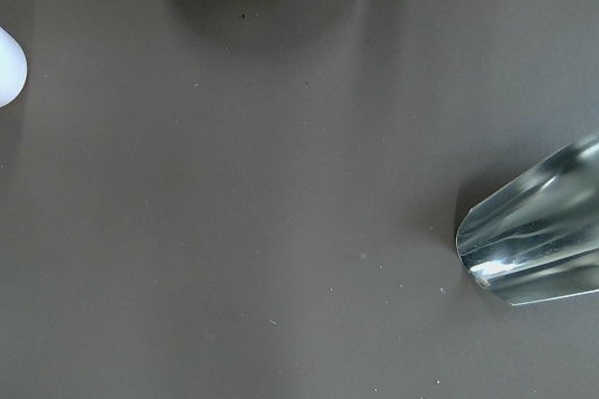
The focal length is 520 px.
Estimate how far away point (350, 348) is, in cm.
35.9
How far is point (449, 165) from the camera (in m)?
0.356
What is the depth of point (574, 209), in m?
0.330
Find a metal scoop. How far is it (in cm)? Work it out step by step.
Pixel: (555, 221)
Opposite edges: (537, 164), (562, 297)
Size in the image = √((562 − 537)² + (297 − 164)²) = 135 px
Actual size ≈ 8.9 cm
Depth = focal length × actual size ÷ size in the image = 520 × 8.9 ÷ 135 = 34.3 cm
